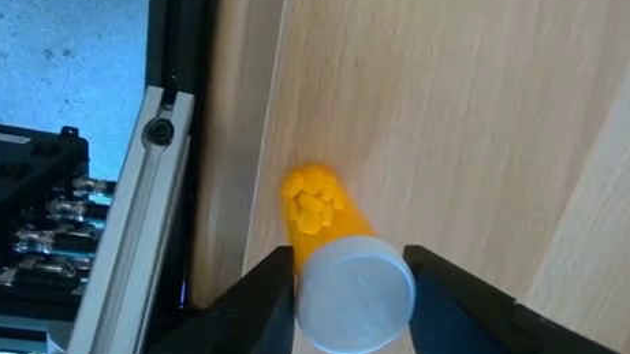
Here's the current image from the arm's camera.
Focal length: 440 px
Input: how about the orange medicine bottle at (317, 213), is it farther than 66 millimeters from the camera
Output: yes
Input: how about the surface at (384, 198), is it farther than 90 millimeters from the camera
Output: yes
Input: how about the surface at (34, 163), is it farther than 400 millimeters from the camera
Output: no
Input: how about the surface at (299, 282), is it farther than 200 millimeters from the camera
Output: no
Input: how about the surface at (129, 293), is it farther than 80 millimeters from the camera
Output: yes
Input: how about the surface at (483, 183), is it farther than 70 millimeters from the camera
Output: yes
